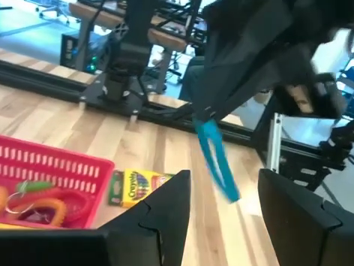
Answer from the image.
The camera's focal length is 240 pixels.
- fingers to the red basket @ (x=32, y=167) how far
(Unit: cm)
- Around 29.7 centimeters, I'd say.
